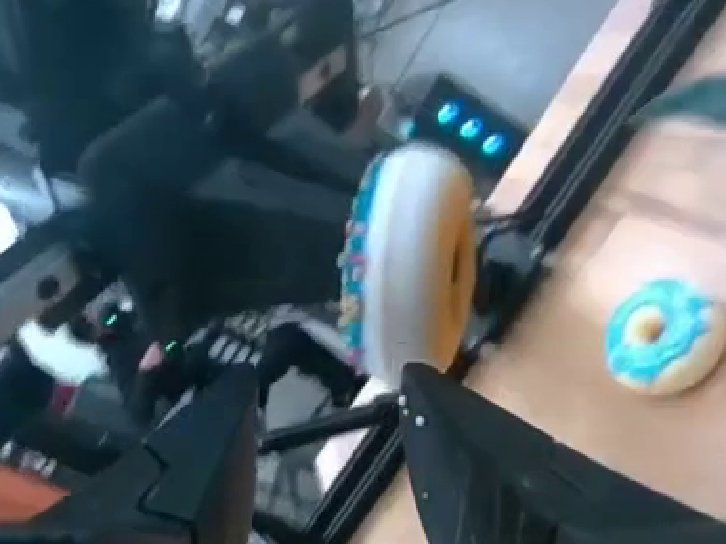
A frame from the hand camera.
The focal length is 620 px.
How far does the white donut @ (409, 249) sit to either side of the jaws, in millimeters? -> right: 13 millimetres
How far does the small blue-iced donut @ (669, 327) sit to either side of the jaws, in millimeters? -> right: 249 millimetres
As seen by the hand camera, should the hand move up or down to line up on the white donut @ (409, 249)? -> up
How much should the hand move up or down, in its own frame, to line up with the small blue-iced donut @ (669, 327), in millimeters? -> down: 115 millimetres
